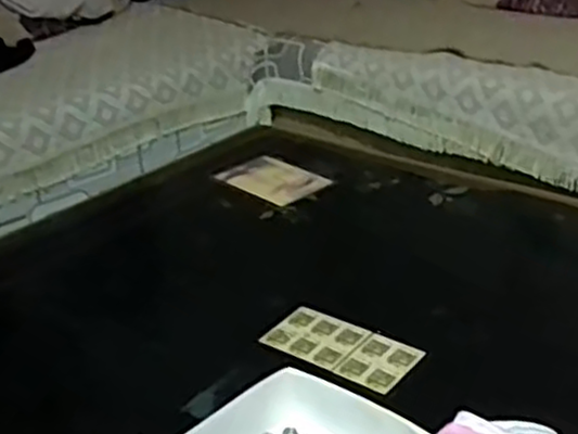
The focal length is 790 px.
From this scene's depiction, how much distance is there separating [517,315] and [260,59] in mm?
1109

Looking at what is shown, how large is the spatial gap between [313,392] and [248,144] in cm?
51.8

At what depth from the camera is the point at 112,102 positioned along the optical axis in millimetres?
1423

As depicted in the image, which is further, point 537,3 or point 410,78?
point 537,3

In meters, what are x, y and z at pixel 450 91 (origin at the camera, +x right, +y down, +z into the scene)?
(0.290, -0.225, 1.412)

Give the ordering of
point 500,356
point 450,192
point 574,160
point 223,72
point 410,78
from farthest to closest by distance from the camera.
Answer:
point 223,72, point 410,78, point 574,160, point 450,192, point 500,356

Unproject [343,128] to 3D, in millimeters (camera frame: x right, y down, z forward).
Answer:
(114, -185, 1655)

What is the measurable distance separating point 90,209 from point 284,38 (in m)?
0.867

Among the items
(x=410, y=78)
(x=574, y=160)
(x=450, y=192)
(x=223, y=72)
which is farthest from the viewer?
(x=223, y=72)

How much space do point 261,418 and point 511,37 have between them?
125.3cm

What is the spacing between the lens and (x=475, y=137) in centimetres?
140.9

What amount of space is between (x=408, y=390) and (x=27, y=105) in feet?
3.053

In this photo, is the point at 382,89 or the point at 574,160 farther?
the point at 382,89

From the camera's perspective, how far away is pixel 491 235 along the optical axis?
2.557ft

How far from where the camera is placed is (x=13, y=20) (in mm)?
1473

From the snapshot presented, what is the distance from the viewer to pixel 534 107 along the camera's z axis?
1.332m

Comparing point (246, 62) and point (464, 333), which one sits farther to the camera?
point (246, 62)

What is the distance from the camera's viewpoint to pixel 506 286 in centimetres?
69.0

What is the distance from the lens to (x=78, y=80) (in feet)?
4.636

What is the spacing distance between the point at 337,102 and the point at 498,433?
3.665 ft

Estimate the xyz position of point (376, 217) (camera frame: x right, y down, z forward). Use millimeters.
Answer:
(92, 1, 824)

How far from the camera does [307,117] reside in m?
1.660

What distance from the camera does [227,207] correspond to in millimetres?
857
